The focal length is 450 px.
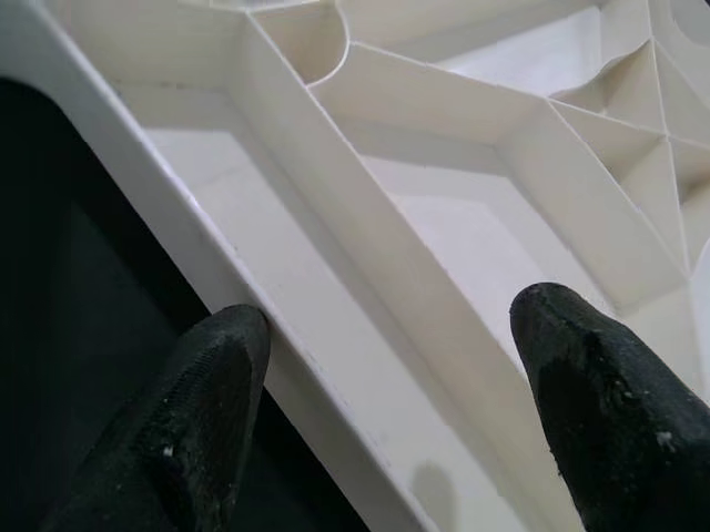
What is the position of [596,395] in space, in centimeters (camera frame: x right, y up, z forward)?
(3.6, -2.0, 6.7)

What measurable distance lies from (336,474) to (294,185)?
84 millimetres

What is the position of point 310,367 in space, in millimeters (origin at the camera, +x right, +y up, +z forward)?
(-10, -22, 93)

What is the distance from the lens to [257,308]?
0.094 m

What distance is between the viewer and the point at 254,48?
12.7cm

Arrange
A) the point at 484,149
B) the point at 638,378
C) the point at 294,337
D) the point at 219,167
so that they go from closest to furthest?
the point at 638,378 < the point at 294,337 < the point at 219,167 < the point at 484,149

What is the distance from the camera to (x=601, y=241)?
221 millimetres

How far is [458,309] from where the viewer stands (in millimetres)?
133

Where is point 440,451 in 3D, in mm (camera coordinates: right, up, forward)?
(25, -57, 135)

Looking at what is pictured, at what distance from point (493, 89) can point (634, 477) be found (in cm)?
16.6

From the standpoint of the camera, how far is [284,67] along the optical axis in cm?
12.6

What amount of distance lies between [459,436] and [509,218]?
0.104 metres

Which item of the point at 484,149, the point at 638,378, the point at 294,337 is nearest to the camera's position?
the point at 638,378

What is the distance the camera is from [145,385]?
0.221ft

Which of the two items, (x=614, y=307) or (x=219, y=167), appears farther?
(x=614, y=307)

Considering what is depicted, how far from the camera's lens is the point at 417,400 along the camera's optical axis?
0.138 meters

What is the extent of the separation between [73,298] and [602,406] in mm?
109

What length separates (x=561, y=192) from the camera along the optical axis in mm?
222

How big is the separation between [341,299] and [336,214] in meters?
0.026

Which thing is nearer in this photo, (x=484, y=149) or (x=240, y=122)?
(x=240, y=122)

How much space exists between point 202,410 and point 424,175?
0.138m

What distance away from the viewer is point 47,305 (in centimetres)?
10.1
